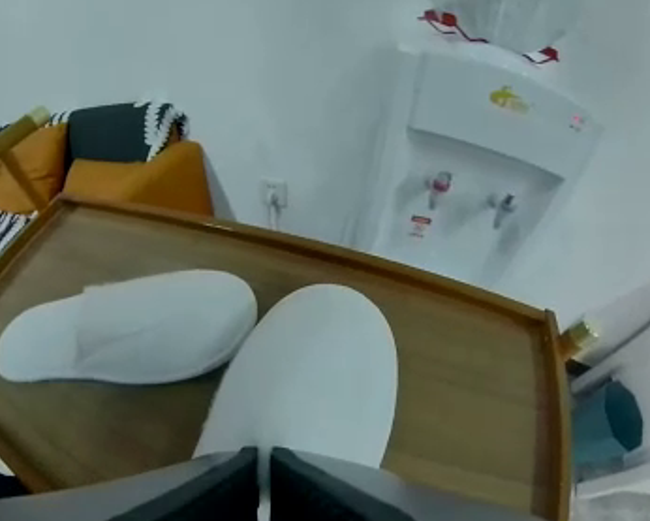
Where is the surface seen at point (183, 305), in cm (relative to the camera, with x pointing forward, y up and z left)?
(20.4, -3.4, 11.2)

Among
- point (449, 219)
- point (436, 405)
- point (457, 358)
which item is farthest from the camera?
point (449, 219)

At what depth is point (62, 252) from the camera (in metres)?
0.260

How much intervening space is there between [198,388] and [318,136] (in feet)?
2.299

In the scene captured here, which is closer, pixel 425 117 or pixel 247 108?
pixel 425 117

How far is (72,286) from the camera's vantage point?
22.9cm

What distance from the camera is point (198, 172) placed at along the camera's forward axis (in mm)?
842

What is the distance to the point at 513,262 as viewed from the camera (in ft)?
1.612

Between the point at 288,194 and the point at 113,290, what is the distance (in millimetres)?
720

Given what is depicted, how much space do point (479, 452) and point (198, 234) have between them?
0.328 metres

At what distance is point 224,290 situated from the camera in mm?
227

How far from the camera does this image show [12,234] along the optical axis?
2.139 ft

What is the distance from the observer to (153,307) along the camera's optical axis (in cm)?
19.7

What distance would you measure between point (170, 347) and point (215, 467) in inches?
5.41

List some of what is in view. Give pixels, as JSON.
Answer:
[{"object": "white slipper", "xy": [307, 363]}]

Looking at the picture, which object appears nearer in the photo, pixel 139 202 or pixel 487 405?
pixel 487 405

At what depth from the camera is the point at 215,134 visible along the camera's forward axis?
2.615 feet

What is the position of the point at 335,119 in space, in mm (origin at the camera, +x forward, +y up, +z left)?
(697, 350, -34)
